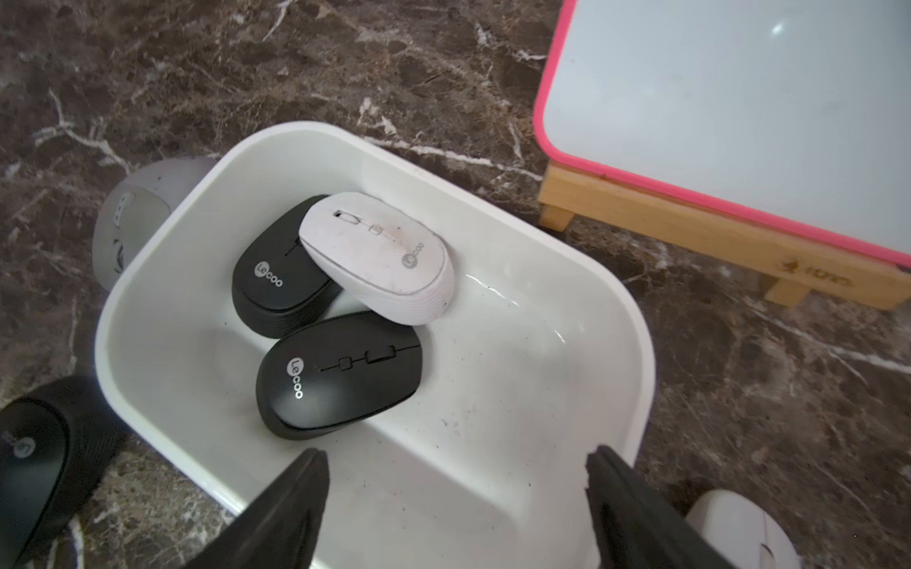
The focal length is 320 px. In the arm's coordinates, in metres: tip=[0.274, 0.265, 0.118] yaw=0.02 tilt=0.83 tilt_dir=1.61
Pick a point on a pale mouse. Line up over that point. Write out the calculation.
Pale mouse: at (740, 532)
Spot straight below the gripper: (456, 442)
Offset right in the picture ≈ 0.144 m
Offset up in the picture ≈ -0.036 m
Picture right, in the arm's axes = (cos(yaw), sin(yaw)) = (cos(0.02), sin(0.02)) = (1.000, 0.020)
Picture up, in the arm's axes = (-sin(yaw), cos(yaw)) = (-0.020, 1.000)
Move = offset right * picture right + offset up * picture up = 0.144 * (1.000, 0.020) + (-0.036) * (-0.020, 1.000) = (0.145, -0.033) m
Target = tip + move = (0.274, 0.265) + (0.145, -0.033) = (0.419, 0.232) m
Length of the move = sqrt(0.145^2 + (-0.033)^2) = 0.149 m
Already lined up (within 0.02 m)? 0.149 >= 0.02, so no
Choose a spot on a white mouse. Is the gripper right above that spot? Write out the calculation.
White mouse: at (379, 257)
Spot straight below the gripper: (456, 442)
Offset right in the picture ≈ -0.044 m
Offset up in the picture ≈ 0.092 m
Picture right, in the arm's axes = (cos(yaw), sin(yaw)) = (cos(0.02), sin(0.02)) = (1.000, 0.020)
Picture up, in the arm's axes = (-sin(yaw), cos(yaw)) = (-0.020, 1.000)
Move = offset right * picture right + offset up * picture up = -0.044 * (1.000, 0.020) + 0.092 * (-0.020, 1.000) = (-0.046, 0.091) m
Target = tip + move = (0.274, 0.265) + (-0.046, 0.091) = (0.228, 0.356) m
Length of the move = sqrt((-0.046)^2 + 0.091^2) = 0.102 m
Lined up (within 0.02 m)? 0.102 >= 0.02, so no
